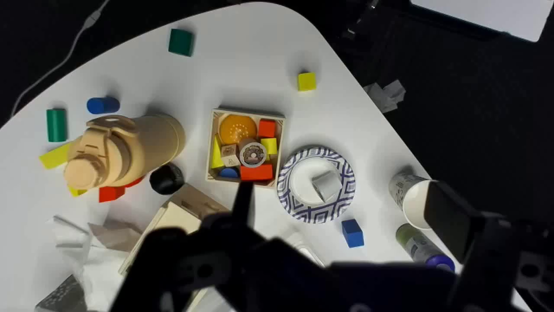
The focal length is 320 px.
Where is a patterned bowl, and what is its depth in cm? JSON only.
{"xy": [314, 212], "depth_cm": 63.3}
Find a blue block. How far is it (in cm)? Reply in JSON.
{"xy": [352, 233], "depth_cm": 61.4}
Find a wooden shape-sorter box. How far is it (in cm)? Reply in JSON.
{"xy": [220, 113], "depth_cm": 59.6}
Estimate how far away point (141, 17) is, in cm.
123.0
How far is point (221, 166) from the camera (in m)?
0.624
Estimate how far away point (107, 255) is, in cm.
55.7
